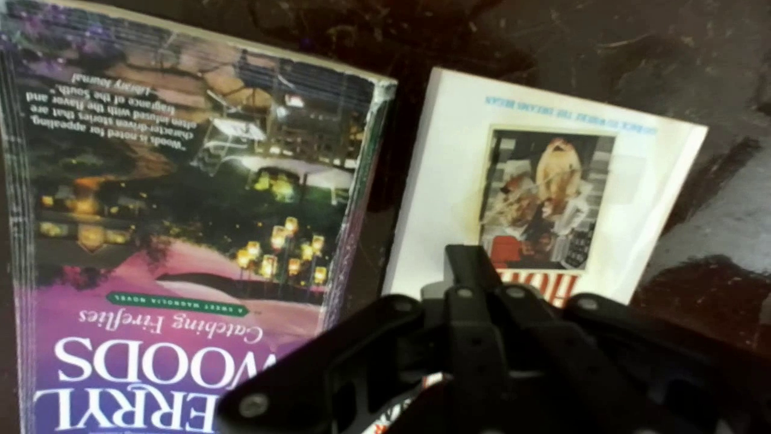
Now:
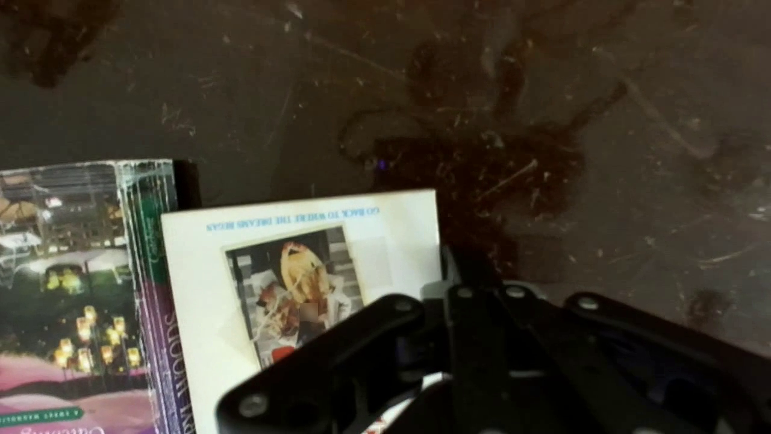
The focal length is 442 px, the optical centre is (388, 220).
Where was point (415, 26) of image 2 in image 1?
out of view
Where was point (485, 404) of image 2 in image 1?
on the gripper
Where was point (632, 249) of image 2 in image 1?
[532, 23]
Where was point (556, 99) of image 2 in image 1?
out of view
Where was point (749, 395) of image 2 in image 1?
on the gripper
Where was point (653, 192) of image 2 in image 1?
out of view
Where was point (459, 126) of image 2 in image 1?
out of view
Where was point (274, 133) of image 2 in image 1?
out of view
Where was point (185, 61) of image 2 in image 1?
out of view
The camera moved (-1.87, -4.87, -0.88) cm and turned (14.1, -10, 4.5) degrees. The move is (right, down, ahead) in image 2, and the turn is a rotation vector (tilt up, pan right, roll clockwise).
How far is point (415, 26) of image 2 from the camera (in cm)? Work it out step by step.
Same point in image 1: out of view, so can't triangulate
Depth by eye ≈ 17.1 cm
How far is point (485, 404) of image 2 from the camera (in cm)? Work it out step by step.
Same point in image 1: it moves with the camera, so can't triangulate
Depth by eye ≈ 7.6 cm
